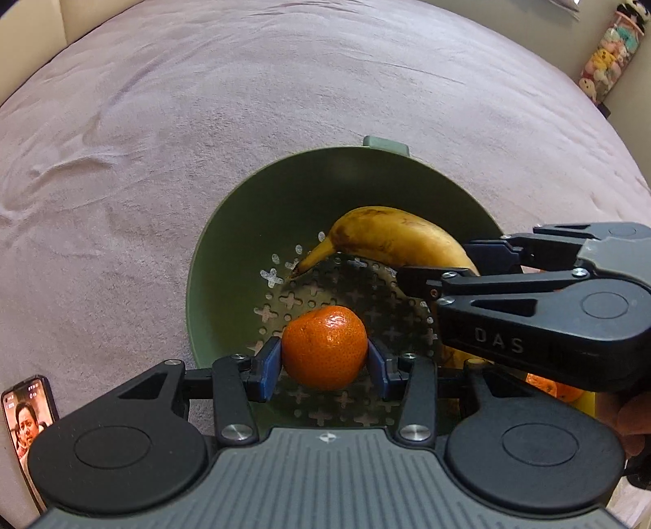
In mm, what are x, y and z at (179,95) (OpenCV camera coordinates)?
(-195, -234, 316)

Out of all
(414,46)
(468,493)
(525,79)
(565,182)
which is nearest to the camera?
(468,493)

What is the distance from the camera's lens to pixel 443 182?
0.636ft

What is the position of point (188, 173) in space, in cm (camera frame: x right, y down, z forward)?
(-13.2, -9.4, 25.7)

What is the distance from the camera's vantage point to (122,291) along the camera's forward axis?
197mm

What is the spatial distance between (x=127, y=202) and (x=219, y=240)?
15.5 centimetres

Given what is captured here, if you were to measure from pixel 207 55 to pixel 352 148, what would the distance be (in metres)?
0.396

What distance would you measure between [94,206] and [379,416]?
0.311 metres

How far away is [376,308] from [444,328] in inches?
4.62

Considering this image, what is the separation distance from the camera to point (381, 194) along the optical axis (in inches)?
8.32

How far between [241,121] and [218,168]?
0.078m

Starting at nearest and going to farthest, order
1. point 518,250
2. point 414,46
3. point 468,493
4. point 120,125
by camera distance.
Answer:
point 468,493
point 518,250
point 120,125
point 414,46

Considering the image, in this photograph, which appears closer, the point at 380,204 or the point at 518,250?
the point at 518,250

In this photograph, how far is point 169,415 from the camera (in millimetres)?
62

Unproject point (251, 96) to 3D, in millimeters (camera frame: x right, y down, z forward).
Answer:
(-96, -223, 328)

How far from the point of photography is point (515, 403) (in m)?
0.064

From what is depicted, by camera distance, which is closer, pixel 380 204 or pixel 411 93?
pixel 380 204

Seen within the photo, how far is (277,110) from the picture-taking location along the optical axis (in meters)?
0.320

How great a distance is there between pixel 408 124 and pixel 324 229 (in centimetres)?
22.5

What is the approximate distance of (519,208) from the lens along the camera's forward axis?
31.2 cm

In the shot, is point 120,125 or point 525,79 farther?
point 525,79

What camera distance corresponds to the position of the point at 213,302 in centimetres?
15.1

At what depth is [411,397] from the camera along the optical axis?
0.078m
